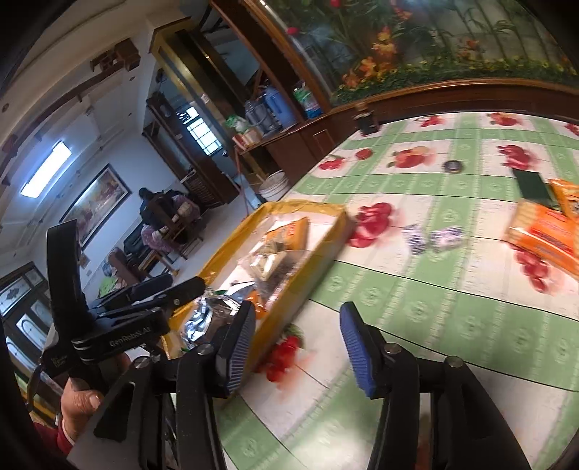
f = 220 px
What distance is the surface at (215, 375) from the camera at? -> Relative to the camera, the surface at (215, 375) sits at a depth of 7.1 cm.
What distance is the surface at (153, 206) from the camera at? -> Relative to the camera, the surface at (153, 206) sits at a depth of 254.9 cm.
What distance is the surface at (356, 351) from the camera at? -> Relative to the camera, the surface at (356, 351) sits at a depth of 8.5 cm.
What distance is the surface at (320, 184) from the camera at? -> Relative to the camera, the surface at (320, 184) sits at a depth of 45.1 cm.
